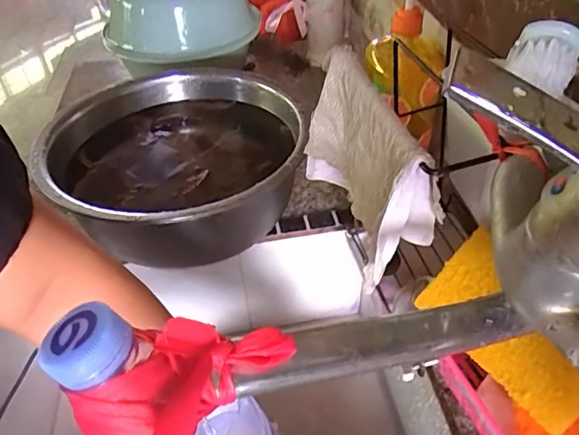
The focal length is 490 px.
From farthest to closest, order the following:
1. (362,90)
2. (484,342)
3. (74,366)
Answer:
1. (362,90)
2. (484,342)
3. (74,366)

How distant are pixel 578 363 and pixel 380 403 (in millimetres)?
536

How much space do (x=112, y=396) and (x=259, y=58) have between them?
0.97 metres

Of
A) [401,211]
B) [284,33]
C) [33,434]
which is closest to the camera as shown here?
[401,211]

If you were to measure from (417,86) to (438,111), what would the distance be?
0.06 metres

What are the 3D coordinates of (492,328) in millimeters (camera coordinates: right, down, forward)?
(110, 60, 266)

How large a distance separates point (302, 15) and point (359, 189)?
27.69 inches

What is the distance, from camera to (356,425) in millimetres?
715

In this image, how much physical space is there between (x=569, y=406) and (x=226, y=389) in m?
0.23

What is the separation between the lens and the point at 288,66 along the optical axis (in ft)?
3.33

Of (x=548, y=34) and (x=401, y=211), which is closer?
(x=548, y=34)

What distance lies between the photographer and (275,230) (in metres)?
0.67

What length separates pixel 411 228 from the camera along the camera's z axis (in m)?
0.37

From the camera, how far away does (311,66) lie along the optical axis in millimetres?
1003

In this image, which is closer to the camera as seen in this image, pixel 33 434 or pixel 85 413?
pixel 85 413

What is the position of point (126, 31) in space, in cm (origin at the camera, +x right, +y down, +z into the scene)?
(-29.0, -33.1, 87.3)

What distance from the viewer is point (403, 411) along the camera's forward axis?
0.61m

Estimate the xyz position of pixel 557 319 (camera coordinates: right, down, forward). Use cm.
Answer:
(12.5, 4.7, 22.8)

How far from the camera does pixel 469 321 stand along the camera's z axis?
0.873 feet

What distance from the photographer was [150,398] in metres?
0.19

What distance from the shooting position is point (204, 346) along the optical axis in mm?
209

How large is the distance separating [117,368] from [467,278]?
0.26m

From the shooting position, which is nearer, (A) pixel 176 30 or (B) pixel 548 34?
(B) pixel 548 34
